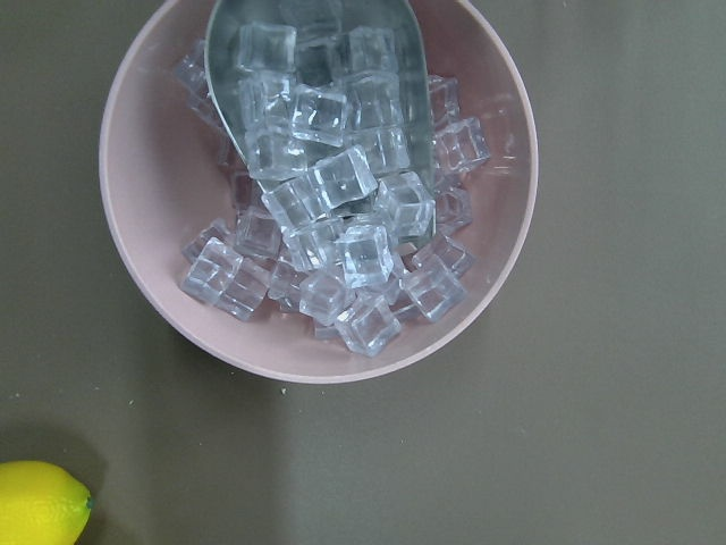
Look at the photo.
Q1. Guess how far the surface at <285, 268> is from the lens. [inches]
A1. 11.1 inches

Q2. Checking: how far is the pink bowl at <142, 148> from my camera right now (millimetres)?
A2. 259 millimetres

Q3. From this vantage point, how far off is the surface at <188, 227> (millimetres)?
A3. 293 millimetres

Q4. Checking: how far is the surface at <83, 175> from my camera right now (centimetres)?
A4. 33.3 centimetres

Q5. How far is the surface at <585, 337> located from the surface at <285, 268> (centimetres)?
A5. 20.3 centimetres

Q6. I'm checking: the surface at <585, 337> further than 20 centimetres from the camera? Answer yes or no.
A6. Yes

